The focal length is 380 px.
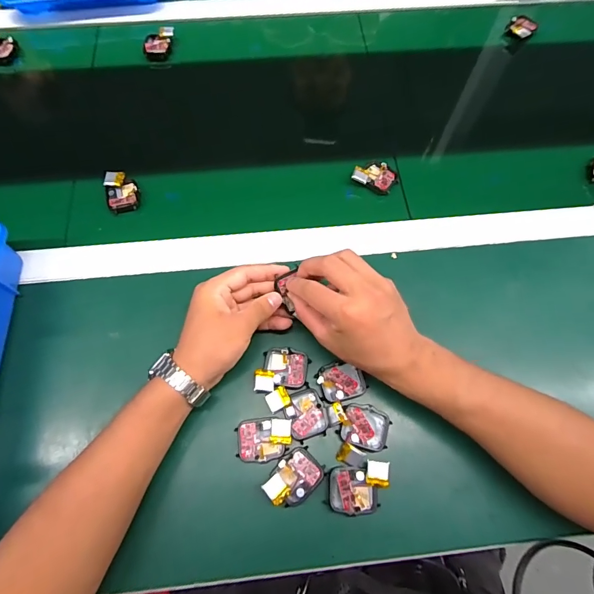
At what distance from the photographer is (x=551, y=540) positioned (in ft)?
1.088

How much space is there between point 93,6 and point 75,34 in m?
0.050

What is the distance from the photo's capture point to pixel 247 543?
1.100 feet

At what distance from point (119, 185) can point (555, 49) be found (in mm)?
784

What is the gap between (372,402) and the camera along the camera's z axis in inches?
15.07

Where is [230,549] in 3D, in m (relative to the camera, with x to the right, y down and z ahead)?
(-0.057, 0.219, 0.332)

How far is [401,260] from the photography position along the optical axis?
44.3 cm

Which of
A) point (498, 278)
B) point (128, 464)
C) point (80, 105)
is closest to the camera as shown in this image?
point (128, 464)

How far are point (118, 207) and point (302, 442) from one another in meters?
0.341

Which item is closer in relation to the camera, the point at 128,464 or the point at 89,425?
the point at 128,464

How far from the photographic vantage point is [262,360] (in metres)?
0.389

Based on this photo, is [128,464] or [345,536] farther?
[345,536]

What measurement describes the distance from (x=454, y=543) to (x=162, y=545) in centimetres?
25.4

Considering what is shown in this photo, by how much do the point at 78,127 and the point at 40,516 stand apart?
1.215m

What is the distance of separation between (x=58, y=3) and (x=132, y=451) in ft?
2.157

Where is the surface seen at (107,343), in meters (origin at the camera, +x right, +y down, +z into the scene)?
(-0.197, 0.048, 0.397)

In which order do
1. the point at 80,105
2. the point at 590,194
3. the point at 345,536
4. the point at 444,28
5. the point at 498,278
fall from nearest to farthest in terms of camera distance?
the point at 345,536 < the point at 498,278 < the point at 590,194 < the point at 444,28 < the point at 80,105

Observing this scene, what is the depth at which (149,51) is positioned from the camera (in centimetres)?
55.4

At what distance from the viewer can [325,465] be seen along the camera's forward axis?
0.358 meters

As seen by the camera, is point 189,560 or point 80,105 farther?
point 80,105

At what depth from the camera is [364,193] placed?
47.3 cm

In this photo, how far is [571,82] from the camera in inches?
27.66

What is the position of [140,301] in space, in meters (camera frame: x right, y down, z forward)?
(-0.169, 0.005, 0.412)
